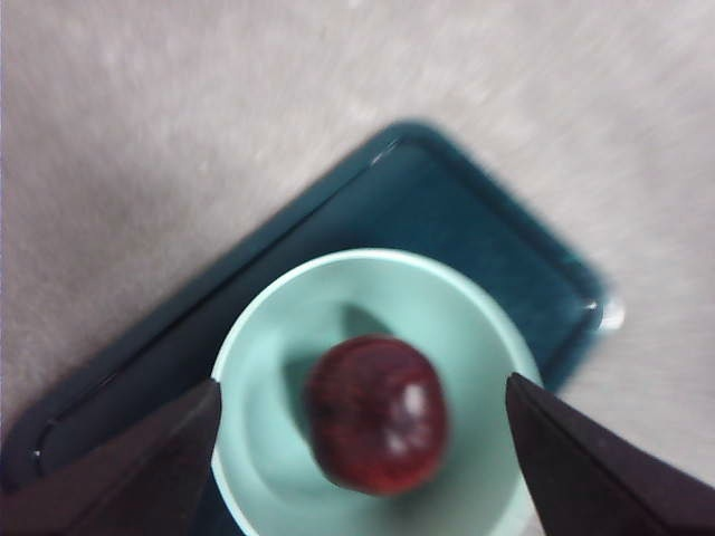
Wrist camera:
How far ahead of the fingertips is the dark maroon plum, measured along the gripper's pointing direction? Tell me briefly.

Approx. 5.1 centimeters.

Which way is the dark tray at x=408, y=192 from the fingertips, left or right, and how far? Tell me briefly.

Best guess: 2.2 centimeters right.

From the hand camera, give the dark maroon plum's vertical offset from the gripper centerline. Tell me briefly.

Move 4.2 centimeters down.

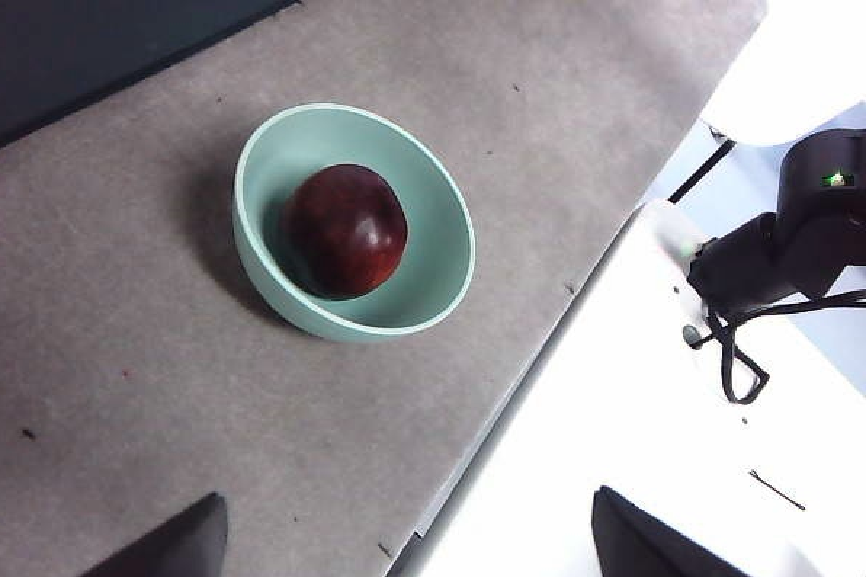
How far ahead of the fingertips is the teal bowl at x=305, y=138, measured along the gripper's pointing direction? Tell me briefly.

Approx. 23.7 centimeters.

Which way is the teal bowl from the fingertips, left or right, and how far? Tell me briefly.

Best guess: 5.4 centimeters left.

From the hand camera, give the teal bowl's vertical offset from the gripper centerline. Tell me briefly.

Move 5.4 centimeters up.

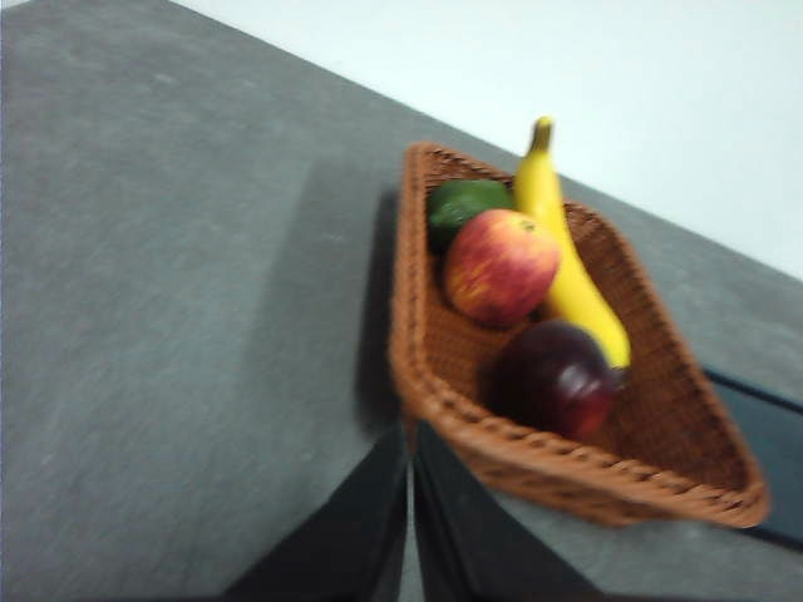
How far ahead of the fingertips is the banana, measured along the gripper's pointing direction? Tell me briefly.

Approx. 24.9 centimeters.

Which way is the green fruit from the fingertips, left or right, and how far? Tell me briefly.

Best guess: 3.0 centimeters right.

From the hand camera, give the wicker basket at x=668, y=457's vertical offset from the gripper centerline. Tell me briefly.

Move 11.8 centimeters down.

